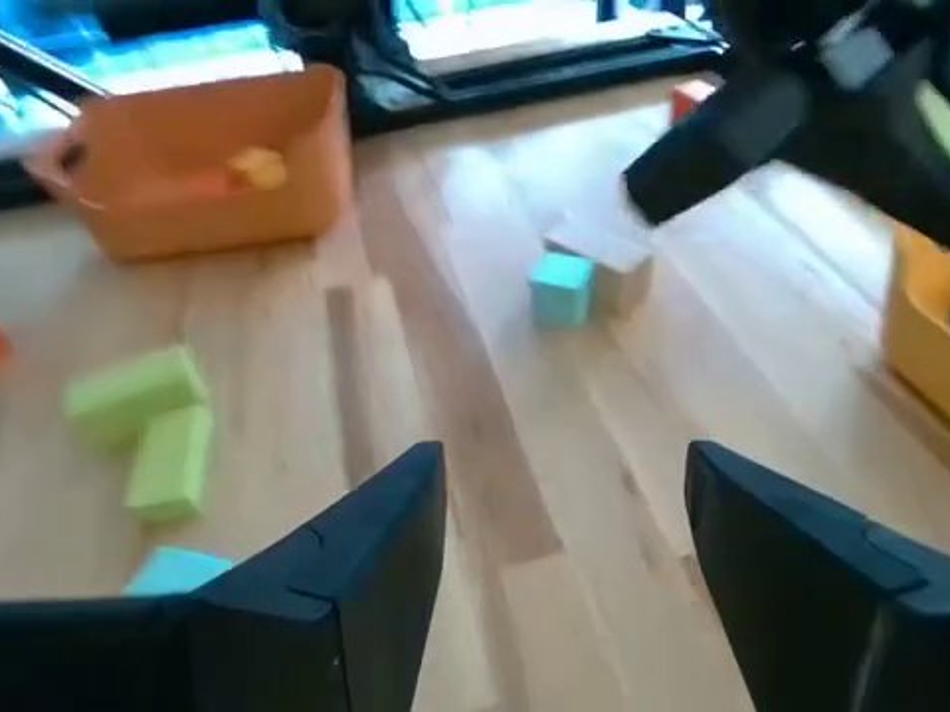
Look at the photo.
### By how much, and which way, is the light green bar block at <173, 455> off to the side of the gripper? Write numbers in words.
Left one hundred seventy-seven millimetres

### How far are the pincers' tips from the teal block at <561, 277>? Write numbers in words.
Two hundred sixty-four millimetres

